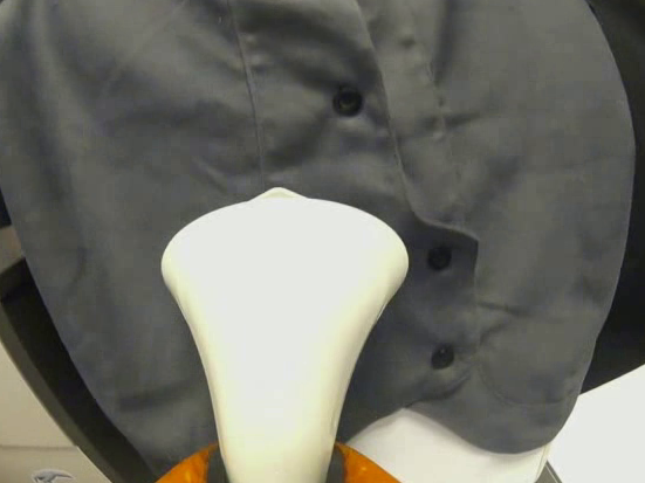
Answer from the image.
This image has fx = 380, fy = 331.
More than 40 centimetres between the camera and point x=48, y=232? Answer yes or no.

no

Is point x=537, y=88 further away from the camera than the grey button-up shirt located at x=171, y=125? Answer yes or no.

yes

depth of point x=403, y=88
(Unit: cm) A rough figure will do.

21 centimetres

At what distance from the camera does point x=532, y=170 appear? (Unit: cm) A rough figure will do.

24 centimetres

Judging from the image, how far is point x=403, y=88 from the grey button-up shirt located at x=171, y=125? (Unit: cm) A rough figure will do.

14 centimetres

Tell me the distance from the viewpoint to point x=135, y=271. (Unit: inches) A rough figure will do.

8 inches

